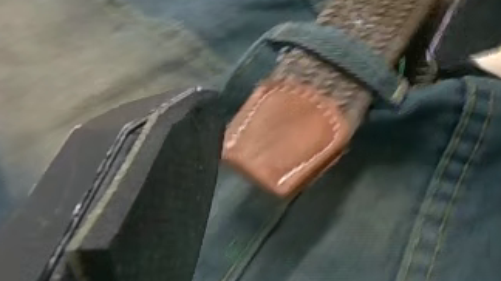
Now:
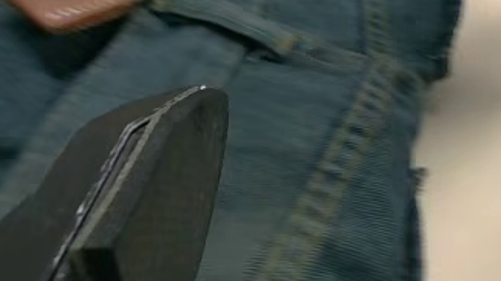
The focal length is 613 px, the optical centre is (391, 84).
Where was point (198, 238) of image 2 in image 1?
on the gripper
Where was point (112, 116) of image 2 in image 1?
on the gripper
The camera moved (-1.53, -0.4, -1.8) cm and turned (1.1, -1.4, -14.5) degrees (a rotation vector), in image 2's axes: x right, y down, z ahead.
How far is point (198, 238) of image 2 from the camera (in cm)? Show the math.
Same point in image 1: it moves with the camera, so can't triangulate
Depth ≈ 8.7 cm
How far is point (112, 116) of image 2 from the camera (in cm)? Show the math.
Same point in image 1: it moves with the camera, so can't triangulate
Depth ≈ 7.6 cm
